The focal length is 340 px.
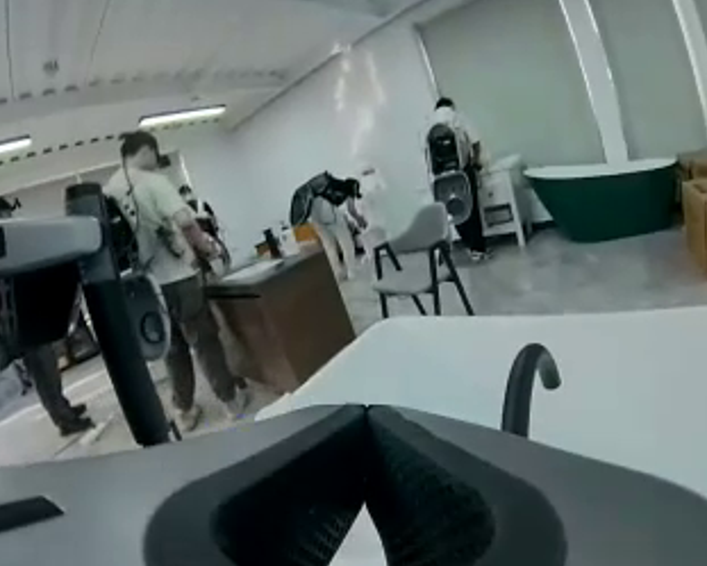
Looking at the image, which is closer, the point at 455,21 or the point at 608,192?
the point at 608,192

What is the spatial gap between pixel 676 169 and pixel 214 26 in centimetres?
424.3

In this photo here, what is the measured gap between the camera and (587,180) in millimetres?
2234

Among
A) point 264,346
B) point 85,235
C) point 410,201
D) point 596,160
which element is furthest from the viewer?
point 410,201

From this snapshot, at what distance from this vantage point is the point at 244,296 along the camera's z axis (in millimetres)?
1713

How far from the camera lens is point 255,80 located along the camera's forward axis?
163.38 inches

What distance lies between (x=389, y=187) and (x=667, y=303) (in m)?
3.331

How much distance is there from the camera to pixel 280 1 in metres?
2.289

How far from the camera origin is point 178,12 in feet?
7.348

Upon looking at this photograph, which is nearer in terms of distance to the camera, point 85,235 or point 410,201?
point 85,235

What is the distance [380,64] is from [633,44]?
8.946 ft

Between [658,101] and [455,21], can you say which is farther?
[455,21]

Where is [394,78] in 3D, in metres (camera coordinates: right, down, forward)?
(0.474, -2.397, 3.606)

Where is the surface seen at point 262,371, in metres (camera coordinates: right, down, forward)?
(-0.517, 0.511, 1.939)

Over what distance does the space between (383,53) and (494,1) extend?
1.413m

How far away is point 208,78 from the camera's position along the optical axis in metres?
3.684

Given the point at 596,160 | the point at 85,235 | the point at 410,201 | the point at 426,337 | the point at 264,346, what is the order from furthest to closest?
the point at 410,201, the point at 596,160, the point at 264,346, the point at 426,337, the point at 85,235

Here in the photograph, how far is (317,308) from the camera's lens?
1.818 meters

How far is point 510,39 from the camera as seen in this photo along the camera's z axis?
8.970 ft

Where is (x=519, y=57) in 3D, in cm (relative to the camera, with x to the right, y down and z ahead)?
(164.7, -219.7, 276.5)

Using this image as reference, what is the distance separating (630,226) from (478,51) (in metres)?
2.306

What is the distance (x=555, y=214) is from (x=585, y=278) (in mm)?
813

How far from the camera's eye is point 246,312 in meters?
1.753
